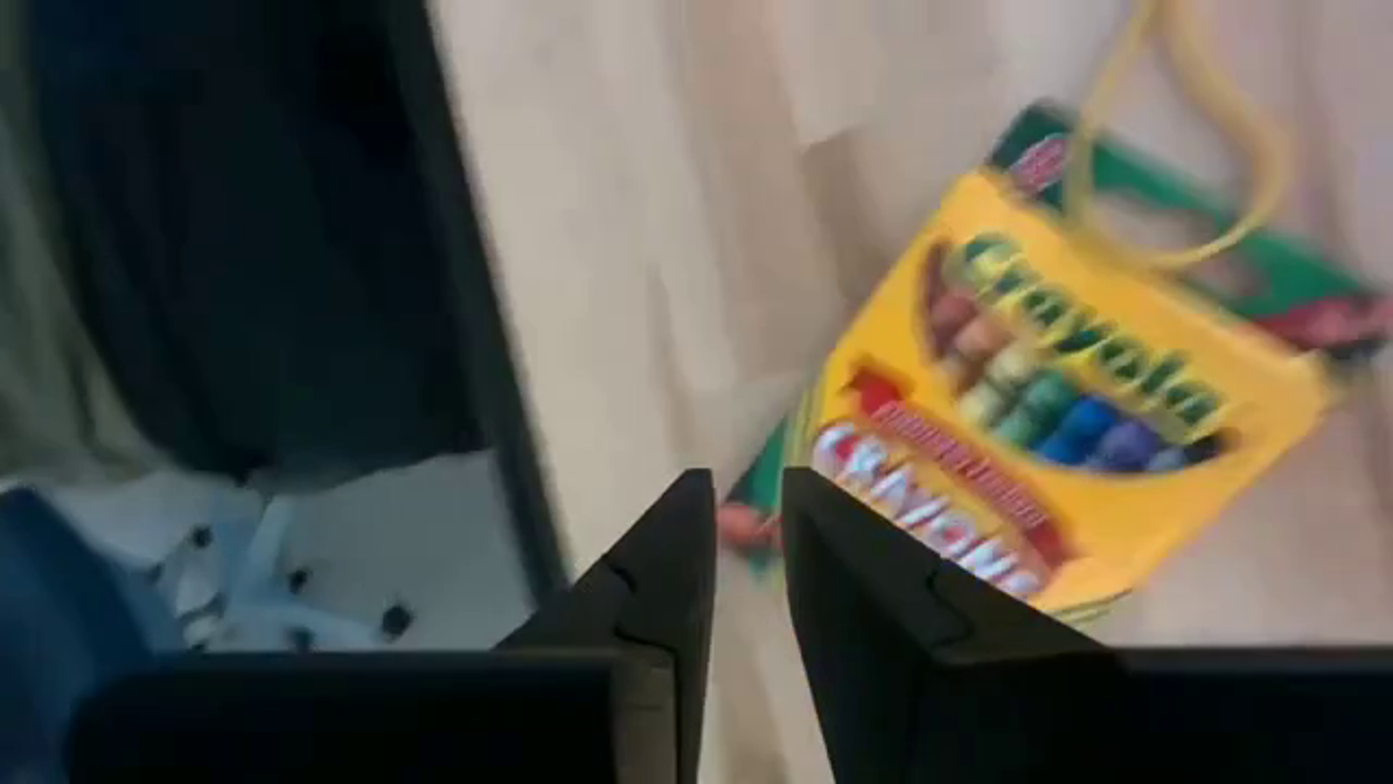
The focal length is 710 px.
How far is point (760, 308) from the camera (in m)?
0.195
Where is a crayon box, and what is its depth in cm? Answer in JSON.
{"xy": [1056, 399], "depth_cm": 15.1}
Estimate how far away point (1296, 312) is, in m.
0.137
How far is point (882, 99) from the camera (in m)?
0.171
